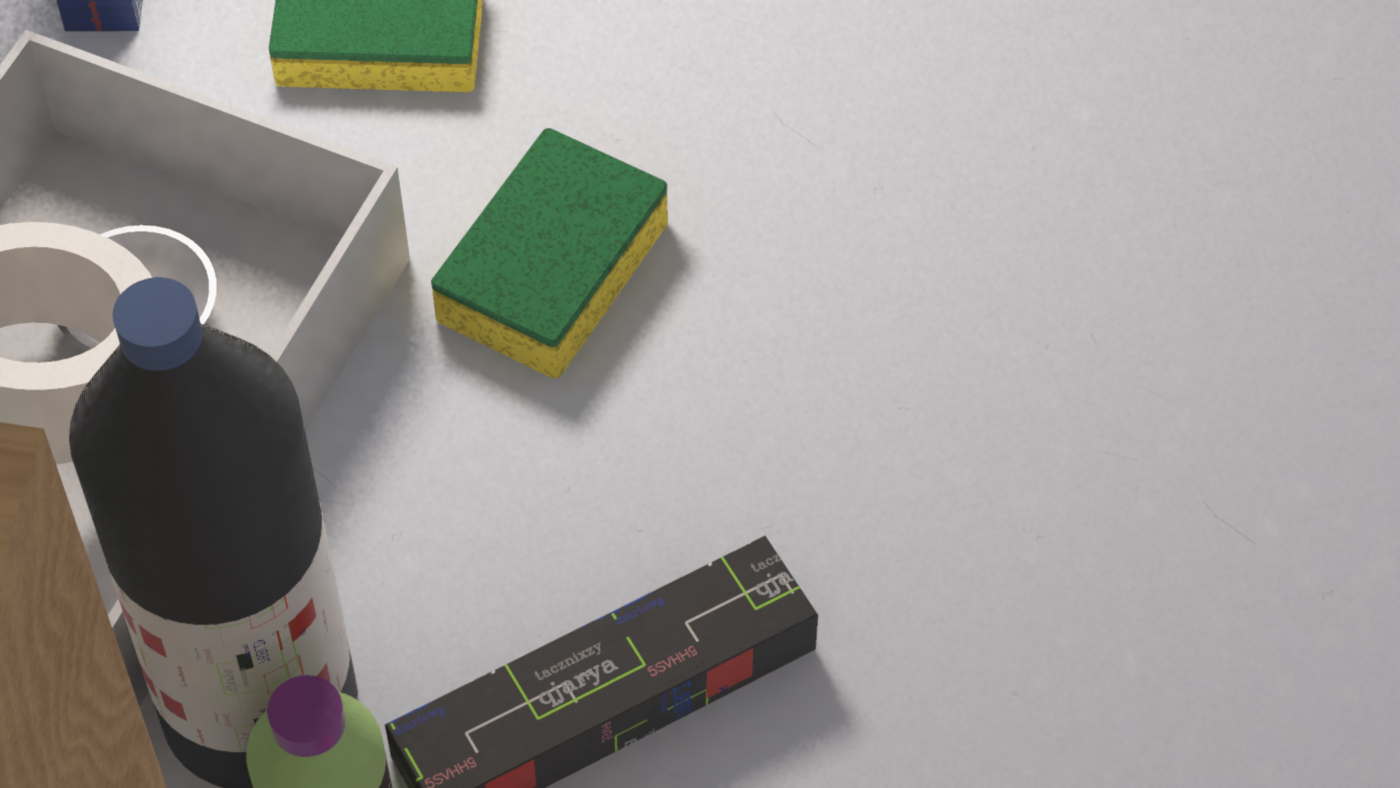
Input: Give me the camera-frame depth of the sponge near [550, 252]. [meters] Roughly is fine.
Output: 1.4m
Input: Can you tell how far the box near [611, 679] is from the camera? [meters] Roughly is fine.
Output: 1.3m
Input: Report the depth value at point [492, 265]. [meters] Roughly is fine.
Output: 1.4m
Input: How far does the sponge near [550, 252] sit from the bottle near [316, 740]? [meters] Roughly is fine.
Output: 0.3m
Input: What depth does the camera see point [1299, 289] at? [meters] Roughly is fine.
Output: 1.5m
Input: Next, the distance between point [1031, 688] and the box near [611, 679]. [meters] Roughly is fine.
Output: 0.2m
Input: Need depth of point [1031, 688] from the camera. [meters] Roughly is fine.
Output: 1.4m
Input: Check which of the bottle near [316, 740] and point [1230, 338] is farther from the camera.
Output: Point [1230, 338]
